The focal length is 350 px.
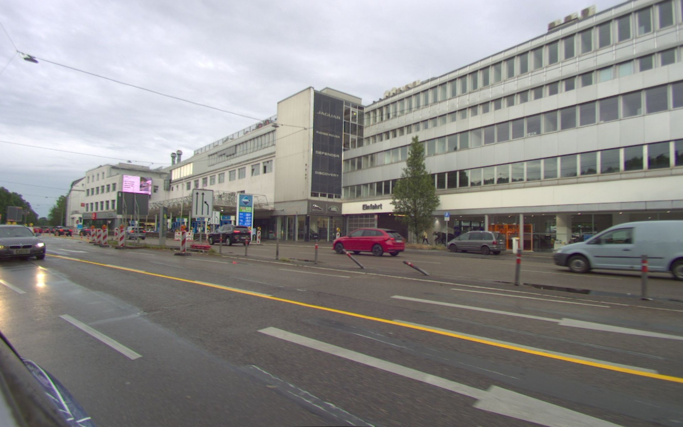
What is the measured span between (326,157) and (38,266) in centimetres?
3560

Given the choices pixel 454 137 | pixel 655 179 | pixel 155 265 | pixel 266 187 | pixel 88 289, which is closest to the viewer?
pixel 88 289

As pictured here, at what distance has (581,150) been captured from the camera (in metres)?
25.3

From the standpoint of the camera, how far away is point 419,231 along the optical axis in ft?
108

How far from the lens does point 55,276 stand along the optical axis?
10350 mm

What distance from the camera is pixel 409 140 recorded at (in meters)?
38.3

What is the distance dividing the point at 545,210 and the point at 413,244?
15.1 m

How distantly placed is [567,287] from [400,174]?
99.8 ft

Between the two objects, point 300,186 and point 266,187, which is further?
point 266,187

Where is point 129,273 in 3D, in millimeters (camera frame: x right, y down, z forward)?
(-6385, 1843, 10975)

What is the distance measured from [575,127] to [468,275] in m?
21.2

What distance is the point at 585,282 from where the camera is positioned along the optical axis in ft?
32.5

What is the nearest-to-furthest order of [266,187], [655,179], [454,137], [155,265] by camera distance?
[155,265], [655,179], [454,137], [266,187]

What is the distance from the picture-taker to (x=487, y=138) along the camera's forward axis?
34.4 meters

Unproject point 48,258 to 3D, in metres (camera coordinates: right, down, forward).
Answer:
(-12.83, 2.03, 15.84)

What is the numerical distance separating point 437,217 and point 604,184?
40.8 feet

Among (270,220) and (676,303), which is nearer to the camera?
(676,303)

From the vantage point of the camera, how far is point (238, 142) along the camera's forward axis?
198ft

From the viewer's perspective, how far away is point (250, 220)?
42.9 metres

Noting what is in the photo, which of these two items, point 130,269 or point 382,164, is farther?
point 382,164

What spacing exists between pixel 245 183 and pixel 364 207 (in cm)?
2356

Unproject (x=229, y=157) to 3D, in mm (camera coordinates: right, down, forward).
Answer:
(-18813, -9349, 62749)

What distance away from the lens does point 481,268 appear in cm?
1348
